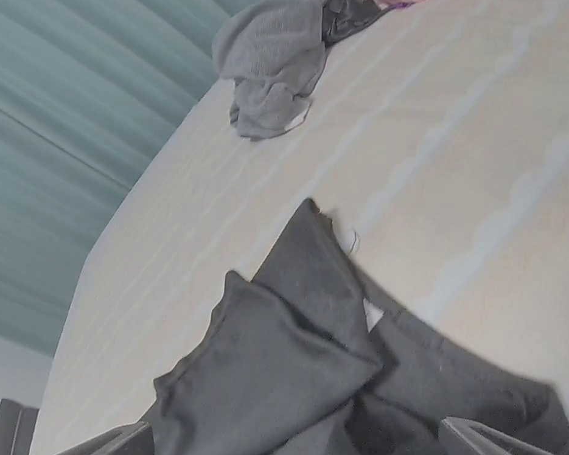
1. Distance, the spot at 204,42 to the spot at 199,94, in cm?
approx 24.8cm
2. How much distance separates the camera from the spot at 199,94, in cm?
The camera is 146.6cm from the spot at 199,94.
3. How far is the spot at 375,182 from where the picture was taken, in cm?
Close to 21.3cm.
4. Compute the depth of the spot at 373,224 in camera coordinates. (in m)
Depth: 0.194m.
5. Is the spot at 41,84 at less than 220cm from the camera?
yes
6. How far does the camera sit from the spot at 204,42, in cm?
Depth: 136.3cm.
